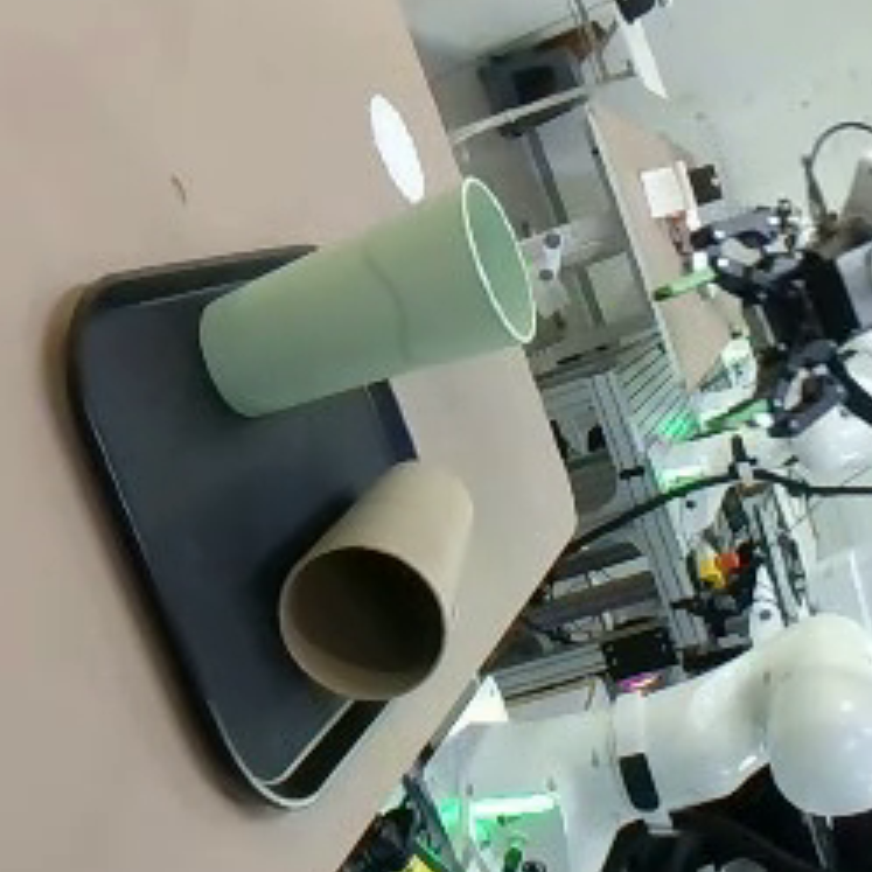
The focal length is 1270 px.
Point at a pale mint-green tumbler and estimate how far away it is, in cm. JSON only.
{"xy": [428, 288], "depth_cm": 58.3}
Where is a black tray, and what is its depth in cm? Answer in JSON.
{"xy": [218, 495], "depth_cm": 61.1}
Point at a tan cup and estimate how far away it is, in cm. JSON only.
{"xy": [365, 604], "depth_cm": 68.9}
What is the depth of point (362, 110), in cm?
96.9
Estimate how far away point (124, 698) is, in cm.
49.5
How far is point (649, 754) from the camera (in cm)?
109.5
